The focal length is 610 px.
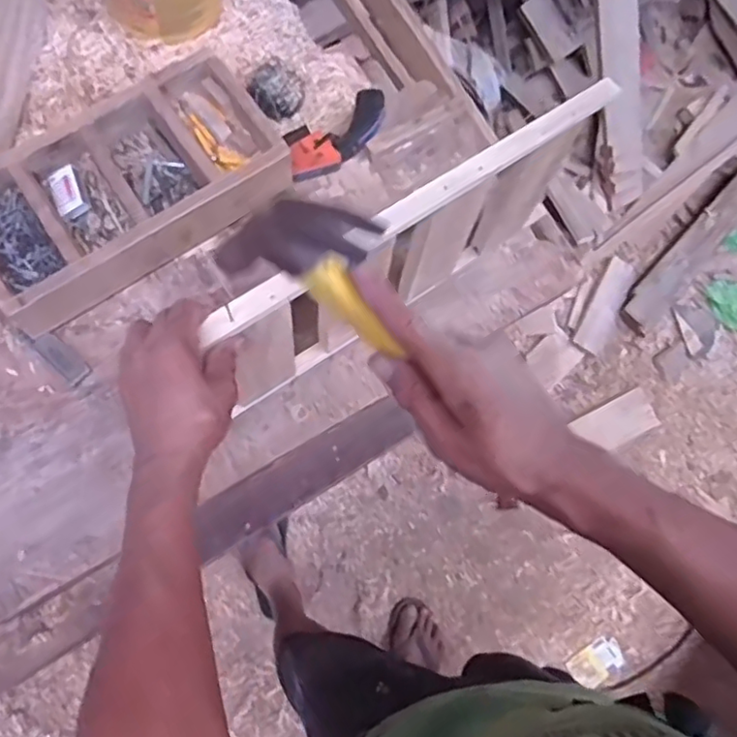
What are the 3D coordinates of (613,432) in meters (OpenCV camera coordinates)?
(0.595, 0.158, 1.546)

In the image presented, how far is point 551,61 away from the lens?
5.144 ft

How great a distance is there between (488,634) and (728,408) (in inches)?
34.02

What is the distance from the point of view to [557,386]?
154.9 cm

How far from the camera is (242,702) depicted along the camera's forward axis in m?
1.28

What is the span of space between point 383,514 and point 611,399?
0.64 metres

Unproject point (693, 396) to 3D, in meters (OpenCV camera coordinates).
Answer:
(0.828, 0.073, 1.629)

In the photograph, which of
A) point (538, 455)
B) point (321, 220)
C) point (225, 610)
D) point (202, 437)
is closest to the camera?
point (321, 220)

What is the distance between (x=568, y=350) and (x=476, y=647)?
73.6 centimetres

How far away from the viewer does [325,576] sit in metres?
1.42

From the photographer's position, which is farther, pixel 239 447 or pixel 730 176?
pixel 730 176

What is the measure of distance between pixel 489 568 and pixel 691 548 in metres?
1.15

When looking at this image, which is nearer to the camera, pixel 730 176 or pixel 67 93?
pixel 67 93

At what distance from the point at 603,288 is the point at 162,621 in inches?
57.24

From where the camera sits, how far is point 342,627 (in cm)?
139.1

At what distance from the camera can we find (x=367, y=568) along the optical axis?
142.9cm

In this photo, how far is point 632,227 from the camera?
1.66 meters

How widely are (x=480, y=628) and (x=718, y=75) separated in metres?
1.70

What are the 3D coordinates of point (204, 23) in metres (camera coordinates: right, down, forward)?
(-0.243, -0.504, 0.879)

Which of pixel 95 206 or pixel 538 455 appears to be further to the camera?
pixel 95 206

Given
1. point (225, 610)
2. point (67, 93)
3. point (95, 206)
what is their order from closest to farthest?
1. point (95, 206)
2. point (67, 93)
3. point (225, 610)

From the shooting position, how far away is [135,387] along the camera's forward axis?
0.46m

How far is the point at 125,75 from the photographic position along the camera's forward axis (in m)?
0.82
